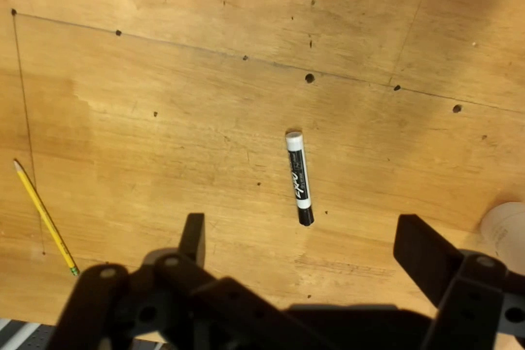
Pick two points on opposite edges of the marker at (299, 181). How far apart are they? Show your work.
Real size ≈ 11.9 cm
Edges: (292, 128), (306, 226)
Size in the image = √((306 - 292)² + (226 - 128)²) = 99 px
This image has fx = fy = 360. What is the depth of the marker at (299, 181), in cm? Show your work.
Depth = focal length × real size / size in the image = 360 × 11.9 / 99 = 43.3 cm
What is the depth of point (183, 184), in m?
0.43
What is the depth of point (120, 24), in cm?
34.7
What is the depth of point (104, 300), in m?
0.10
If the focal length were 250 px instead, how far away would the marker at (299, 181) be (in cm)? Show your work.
Depth = focal length × real size / size in the image = 250 × 11.9 / 99 = 30.1 cm
